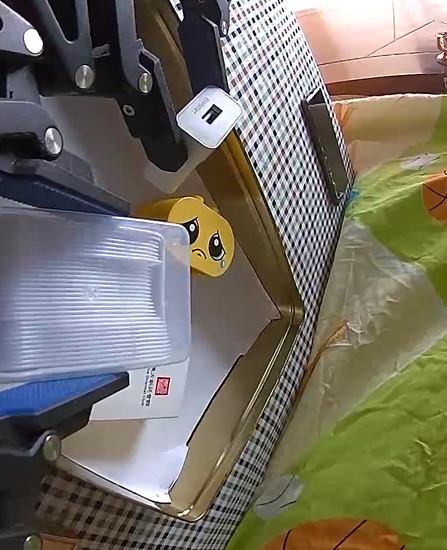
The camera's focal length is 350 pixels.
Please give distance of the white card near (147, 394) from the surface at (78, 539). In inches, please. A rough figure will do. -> 4 inches
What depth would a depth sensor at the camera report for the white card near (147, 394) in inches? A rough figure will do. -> 7 inches
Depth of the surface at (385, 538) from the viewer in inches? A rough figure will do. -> 9 inches
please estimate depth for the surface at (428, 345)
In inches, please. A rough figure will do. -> 14 inches
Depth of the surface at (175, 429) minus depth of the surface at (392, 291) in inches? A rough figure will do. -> -6 inches
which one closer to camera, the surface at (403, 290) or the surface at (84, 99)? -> the surface at (84, 99)
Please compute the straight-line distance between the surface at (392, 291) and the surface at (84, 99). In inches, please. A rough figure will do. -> 15 inches
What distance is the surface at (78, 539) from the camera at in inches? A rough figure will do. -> 6 inches
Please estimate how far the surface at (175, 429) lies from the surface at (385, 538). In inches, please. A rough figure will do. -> 9 inches
